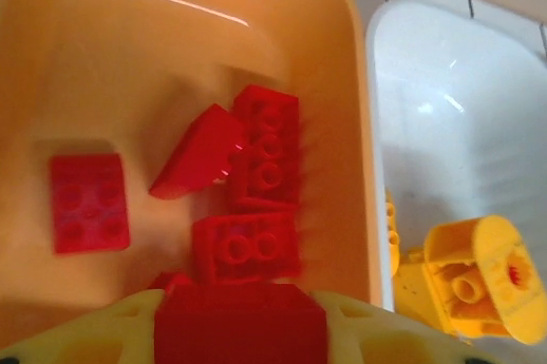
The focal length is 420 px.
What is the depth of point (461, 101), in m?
0.309
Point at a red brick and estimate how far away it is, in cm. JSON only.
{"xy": [241, 330], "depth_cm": 6.5}
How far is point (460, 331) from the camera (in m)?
0.222
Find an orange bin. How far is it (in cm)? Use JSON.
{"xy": [10, 77], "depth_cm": 16.9}
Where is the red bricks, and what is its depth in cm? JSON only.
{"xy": [251, 182], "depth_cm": 20.9}
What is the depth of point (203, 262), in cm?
19.4
